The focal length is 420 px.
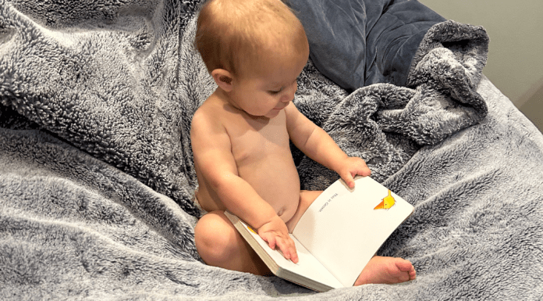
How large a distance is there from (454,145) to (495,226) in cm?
18

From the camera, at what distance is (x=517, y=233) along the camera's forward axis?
0.65 metres

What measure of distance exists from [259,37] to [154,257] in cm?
35

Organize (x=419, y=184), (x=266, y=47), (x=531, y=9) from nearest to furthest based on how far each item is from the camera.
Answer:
(x=266, y=47) → (x=419, y=184) → (x=531, y=9)

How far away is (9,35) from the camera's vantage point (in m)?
0.67

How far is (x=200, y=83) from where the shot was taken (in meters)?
0.85

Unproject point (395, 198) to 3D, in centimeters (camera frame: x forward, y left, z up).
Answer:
(70, -21, -8)

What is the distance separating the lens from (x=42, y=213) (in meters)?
0.64

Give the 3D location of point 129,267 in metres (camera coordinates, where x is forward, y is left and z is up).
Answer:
(0.60, 0.20, -0.17)

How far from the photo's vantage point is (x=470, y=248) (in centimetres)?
65

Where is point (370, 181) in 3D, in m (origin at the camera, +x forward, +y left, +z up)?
(0.73, -0.18, -0.05)

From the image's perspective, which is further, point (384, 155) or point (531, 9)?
point (531, 9)

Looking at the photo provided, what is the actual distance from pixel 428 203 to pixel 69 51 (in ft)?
2.19

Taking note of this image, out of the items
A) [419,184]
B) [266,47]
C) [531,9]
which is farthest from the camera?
[531,9]

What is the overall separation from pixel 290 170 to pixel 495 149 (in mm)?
395

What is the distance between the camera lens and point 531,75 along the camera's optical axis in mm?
1466

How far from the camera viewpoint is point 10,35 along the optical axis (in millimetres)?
674

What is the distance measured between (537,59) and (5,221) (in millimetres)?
1612

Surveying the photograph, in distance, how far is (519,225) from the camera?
0.66m

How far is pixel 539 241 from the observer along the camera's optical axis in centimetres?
64

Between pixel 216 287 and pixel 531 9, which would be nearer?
pixel 216 287

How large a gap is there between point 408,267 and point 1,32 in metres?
0.74

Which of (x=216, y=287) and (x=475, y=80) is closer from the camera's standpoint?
(x=216, y=287)
